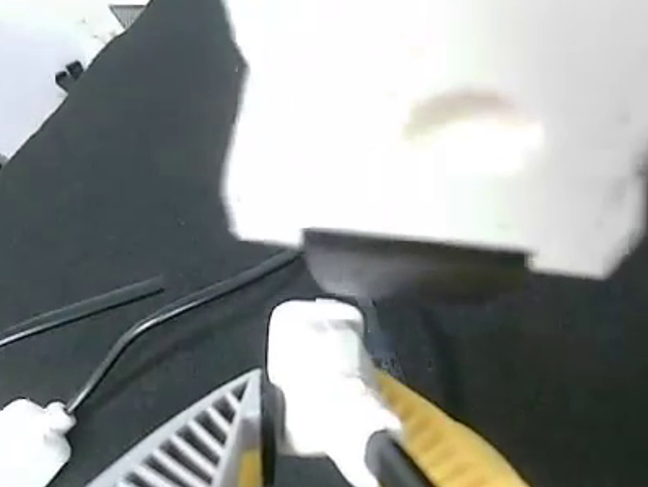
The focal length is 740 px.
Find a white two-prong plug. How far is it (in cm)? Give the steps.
Position in the image: (310, 354)
Endpoints: (285, 407), (377, 385)
Size in pixels = sqrt((377 - 285)^2 + (407 - 385)^2) = 95 px
Real size ≈ 1.5 cm
Distance from the camera = focal length * real size / size in pixels = 740 * 1.5 / 95 = 11.7 cm
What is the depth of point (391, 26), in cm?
6.6
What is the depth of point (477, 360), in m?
0.224
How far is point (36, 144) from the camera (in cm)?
42.0
